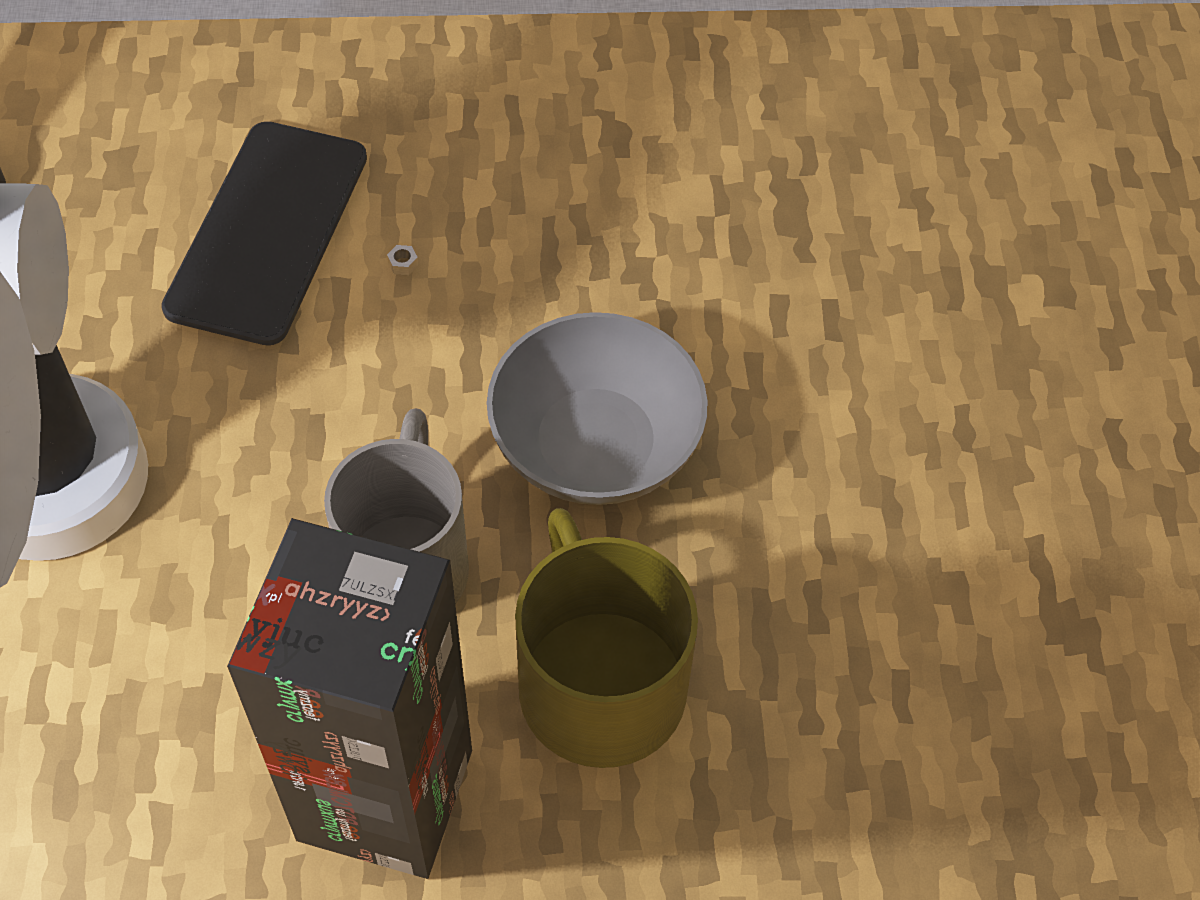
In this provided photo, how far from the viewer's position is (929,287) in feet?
3.44

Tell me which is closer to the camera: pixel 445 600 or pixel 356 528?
pixel 445 600

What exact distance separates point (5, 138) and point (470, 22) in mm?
310

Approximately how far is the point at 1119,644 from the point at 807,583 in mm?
169

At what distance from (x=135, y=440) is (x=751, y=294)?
0.37 m

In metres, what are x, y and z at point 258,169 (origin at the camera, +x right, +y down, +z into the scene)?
(-0.213, -0.175, 1.076)

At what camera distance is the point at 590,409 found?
39.06 inches

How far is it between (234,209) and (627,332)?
263 millimetres

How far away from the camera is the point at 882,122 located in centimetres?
111.7

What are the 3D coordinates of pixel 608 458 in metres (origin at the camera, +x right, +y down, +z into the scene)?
(0.005, 0.005, 0.975)

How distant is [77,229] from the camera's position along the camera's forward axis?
1.06m

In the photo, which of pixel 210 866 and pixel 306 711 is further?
pixel 210 866

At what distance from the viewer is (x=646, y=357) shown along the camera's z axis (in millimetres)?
989

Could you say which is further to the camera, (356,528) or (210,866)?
(356,528)

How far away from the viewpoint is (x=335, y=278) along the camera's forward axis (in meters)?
1.04

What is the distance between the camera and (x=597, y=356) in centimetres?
99.7

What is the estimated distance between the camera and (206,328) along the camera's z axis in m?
1.02
